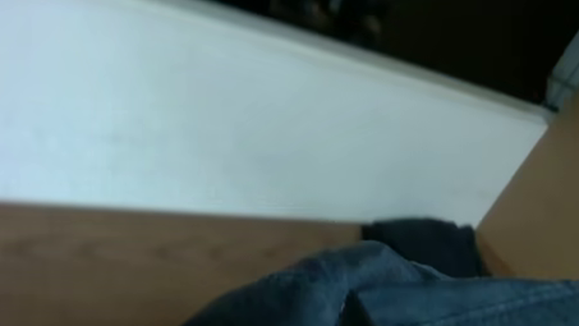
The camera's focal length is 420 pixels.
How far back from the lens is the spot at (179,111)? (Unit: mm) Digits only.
682
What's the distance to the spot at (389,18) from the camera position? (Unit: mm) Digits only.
915
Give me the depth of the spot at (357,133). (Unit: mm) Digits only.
821
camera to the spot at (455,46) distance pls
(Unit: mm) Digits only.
988
